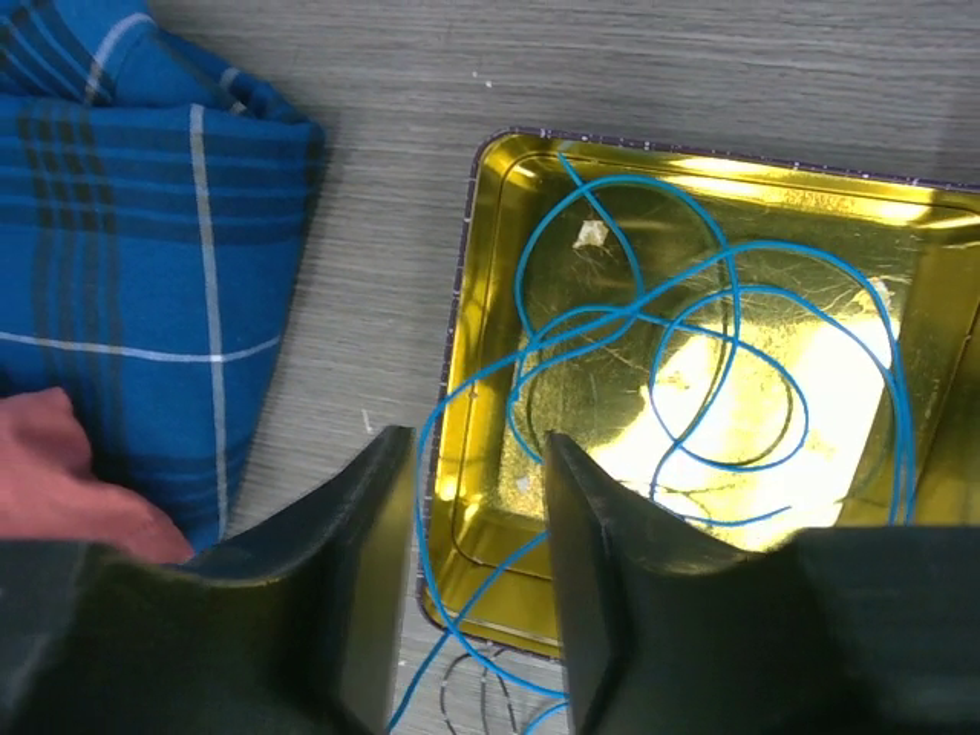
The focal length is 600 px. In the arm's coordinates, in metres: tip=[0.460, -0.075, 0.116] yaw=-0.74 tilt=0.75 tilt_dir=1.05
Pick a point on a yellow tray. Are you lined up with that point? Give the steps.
Yellow tray: at (907, 230)
Going straight down, the gripper lands at: (525, 382)
Gap right in the image ≈ 0.130 m
Gap up in the image ≈ 0.058 m
Image right, in the arm's axes = (cos(yaw), sin(yaw)) = (cos(-0.74), sin(-0.74)) = (0.738, -0.674)
Image up, in the arm's axes = (-sin(yaw), cos(yaw)) = (0.674, 0.738)
Move = gap right · image right + gap up · image up = 0.130 · (0.738, -0.674) + 0.058 · (0.674, 0.738) = (0.135, -0.045) m
New position = tip + move = (0.460, -0.075) + (0.135, -0.045) = (0.595, -0.120) m
Distance to move = √(0.135² + (-0.045)²) = 0.142 m
Lined up (within 0.02 m)? 0.142 ≥ 0.02, so no
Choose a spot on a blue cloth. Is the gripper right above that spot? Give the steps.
Blue cloth: at (161, 172)
Going straight down, the gripper lands at: (525, 382)
Gap right in the image ≈ -0.120 m
Gap up in the image ≈ 0.077 m
Image right, in the arm's axes = (cos(yaw), sin(yaw)) = (cos(-0.74), sin(-0.74)) = (0.738, -0.674)
Image up, in the arm's axes = (-sin(yaw), cos(yaw)) = (0.674, 0.738)
Move = gap right · image right + gap up · image up = -0.120 · (0.738, -0.674) + 0.077 · (0.674, 0.738) = (-0.037, 0.138) m
New position = tip + move = (0.460, -0.075) + (-0.037, 0.138) = (0.423, 0.063) m
Distance to move = √((-0.037)² + 0.138²) = 0.143 m
Lined up (within 0.02 m)? 0.143 ≥ 0.02, so no
